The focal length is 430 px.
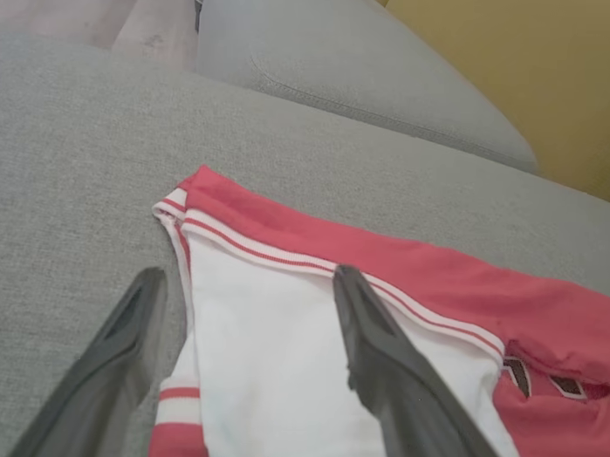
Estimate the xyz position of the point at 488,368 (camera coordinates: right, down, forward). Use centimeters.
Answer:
(8.1, 6.3, 19.8)

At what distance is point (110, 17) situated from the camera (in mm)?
1458

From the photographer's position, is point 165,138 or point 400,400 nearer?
point 400,400

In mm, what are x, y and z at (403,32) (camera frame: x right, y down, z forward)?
(225, -455, 1036)

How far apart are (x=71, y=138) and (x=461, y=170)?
1.137ft

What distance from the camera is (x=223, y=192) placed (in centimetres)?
22.8

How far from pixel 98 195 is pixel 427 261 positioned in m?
0.19

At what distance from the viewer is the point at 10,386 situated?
133mm

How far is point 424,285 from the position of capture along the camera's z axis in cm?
24.1

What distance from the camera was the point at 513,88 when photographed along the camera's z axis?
0.95 m

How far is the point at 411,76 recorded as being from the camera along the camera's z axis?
2.436 ft

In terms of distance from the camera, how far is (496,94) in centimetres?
99.2

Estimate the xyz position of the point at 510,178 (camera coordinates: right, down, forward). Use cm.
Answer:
(21.6, -5.3, 48.4)

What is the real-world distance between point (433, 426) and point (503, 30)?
1.15 metres

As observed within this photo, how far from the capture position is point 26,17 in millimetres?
1199

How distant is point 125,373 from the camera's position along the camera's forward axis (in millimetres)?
71

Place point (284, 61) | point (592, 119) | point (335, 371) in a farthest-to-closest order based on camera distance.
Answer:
point (592, 119) > point (284, 61) > point (335, 371)

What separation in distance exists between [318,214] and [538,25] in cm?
90.5

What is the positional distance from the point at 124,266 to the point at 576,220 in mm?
439

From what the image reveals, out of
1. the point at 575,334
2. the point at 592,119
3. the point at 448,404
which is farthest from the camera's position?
the point at 592,119

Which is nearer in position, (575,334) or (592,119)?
(575,334)

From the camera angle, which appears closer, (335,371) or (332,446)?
(332,446)

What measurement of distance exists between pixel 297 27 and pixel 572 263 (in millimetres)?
573
